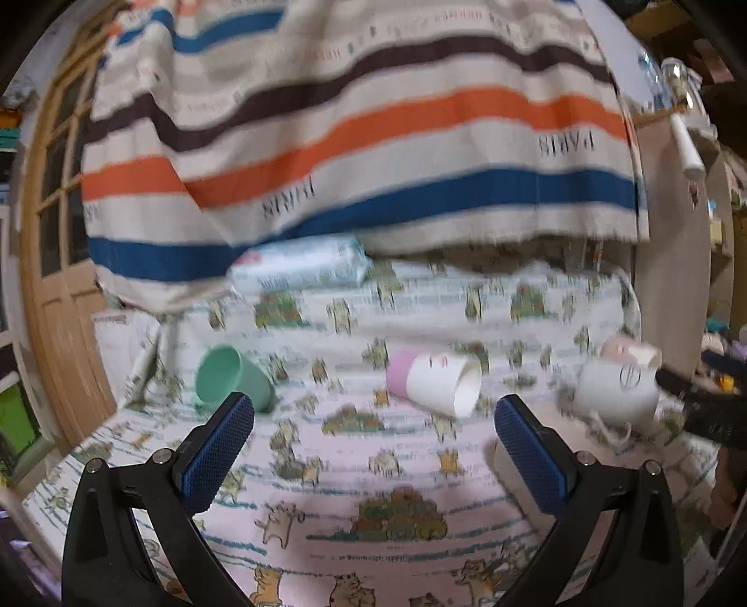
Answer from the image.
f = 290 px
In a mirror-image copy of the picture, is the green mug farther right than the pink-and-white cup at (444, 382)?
Yes.
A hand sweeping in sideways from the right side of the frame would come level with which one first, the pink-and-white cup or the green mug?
The pink-and-white cup.
